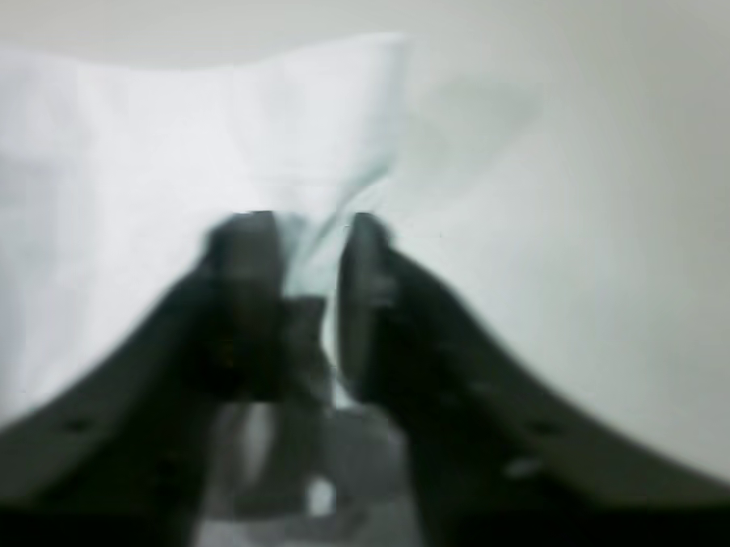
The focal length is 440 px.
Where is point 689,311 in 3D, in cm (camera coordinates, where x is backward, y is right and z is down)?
(-13.0, 9.1, 1.1)

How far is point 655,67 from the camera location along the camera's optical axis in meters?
0.14

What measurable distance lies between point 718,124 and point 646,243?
42 mm

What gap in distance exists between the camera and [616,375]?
129mm

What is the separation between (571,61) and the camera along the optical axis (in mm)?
135

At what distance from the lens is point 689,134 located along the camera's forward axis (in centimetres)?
13.5

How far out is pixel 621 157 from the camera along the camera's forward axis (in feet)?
0.44

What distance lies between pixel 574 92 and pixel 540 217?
0.04 metres

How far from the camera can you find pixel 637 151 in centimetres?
13.4

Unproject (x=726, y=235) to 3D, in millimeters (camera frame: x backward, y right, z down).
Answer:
(-133, 103, -11)

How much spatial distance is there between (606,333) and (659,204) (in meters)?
0.04

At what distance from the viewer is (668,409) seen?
0.418 ft

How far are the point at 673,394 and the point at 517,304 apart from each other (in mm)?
48

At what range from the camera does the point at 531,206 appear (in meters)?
0.13

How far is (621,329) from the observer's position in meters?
0.13

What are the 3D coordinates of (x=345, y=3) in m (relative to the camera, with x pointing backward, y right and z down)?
(-0.135, -0.006, -0.083)

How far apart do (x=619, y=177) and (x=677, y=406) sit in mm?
66

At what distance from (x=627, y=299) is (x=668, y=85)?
6.5cm
